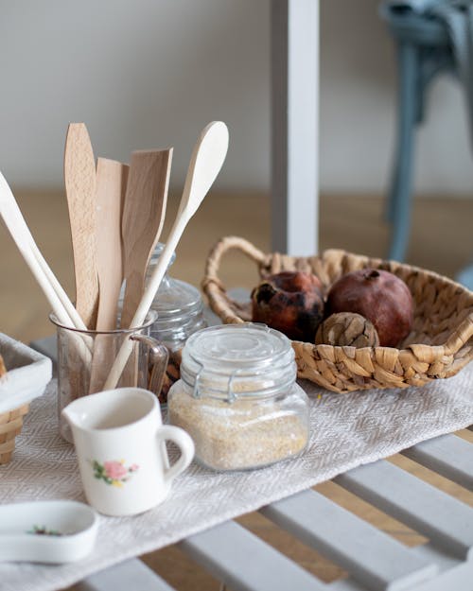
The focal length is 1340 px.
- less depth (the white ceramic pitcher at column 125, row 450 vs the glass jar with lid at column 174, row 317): the white ceramic pitcher
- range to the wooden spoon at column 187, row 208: 1.112 metres
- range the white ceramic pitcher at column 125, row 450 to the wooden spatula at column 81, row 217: 0.220 metres
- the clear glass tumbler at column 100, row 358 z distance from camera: 1.094 metres
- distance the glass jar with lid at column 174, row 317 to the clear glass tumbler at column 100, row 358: 0.120 metres
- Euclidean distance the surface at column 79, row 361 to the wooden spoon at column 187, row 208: 0.155 metres
